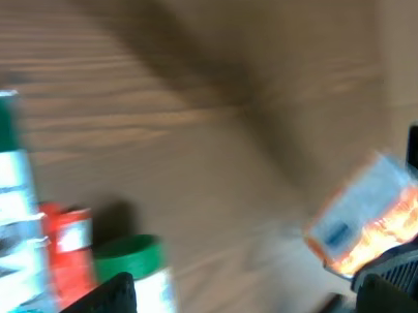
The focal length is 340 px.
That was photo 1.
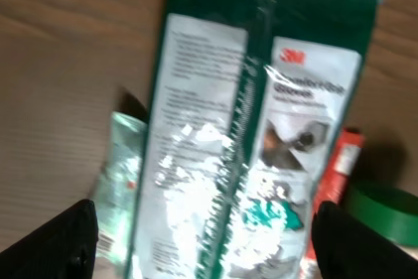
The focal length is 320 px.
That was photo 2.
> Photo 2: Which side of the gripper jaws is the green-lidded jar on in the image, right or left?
right
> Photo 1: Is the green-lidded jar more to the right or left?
left
